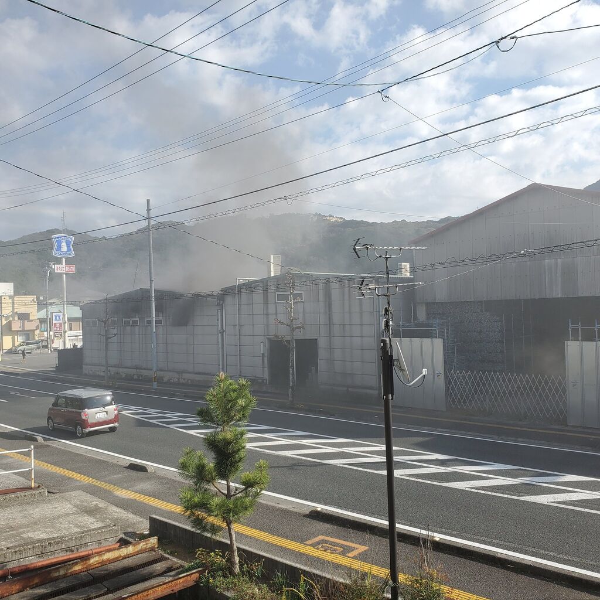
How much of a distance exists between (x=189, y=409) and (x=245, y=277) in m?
19.0

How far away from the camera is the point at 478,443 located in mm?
16750

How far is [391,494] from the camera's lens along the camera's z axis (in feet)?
20.7

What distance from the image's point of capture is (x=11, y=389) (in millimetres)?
35094

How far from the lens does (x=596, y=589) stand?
672 centimetres

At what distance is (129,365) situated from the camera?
40812 millimetres

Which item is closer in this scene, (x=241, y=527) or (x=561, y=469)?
(x=241, y=527)

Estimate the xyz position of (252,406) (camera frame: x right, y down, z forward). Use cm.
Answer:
(-67, 153, 775)

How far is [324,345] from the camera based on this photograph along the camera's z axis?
27.6 m

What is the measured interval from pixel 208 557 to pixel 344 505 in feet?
13.1

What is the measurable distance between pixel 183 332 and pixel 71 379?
1141cm

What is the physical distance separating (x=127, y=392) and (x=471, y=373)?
20100mm

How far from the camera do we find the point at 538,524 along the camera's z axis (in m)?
9.77

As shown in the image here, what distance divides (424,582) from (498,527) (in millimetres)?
4005

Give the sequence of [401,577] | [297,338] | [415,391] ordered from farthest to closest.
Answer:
[297,338] → [415,391] → [401,577]

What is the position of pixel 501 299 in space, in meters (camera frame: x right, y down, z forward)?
(9.29, -0.04, 25.00)

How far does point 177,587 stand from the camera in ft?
23.3

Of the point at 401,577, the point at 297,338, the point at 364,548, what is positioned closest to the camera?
the point at 401,577

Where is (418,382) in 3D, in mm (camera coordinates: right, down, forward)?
(5038, 3538, 23125)

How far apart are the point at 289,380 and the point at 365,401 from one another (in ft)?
13.3

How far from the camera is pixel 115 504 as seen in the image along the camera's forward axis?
37.6 feet

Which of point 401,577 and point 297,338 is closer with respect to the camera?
point 401,577

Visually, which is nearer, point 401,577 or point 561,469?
point 401,577
